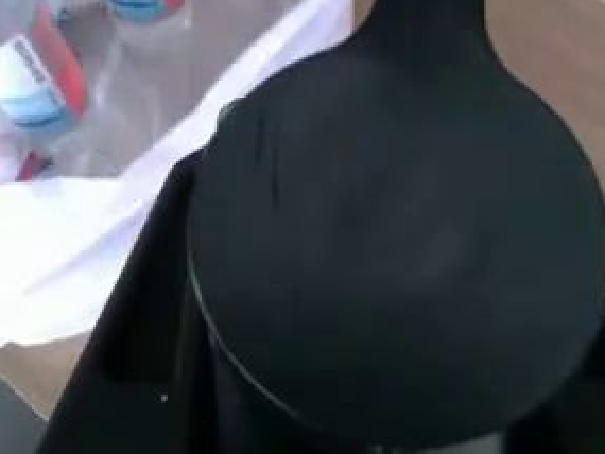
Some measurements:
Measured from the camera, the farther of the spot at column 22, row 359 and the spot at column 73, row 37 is the spot at column 73, row 37.
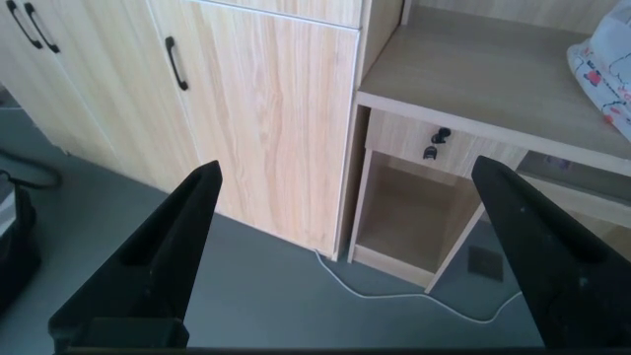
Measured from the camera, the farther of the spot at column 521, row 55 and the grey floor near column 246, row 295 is the grey floor near column 246, row 295.
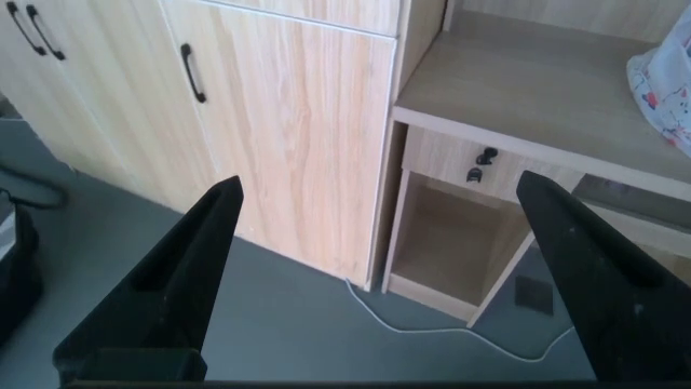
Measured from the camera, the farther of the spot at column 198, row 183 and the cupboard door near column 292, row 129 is the spot at column 198, row 183.
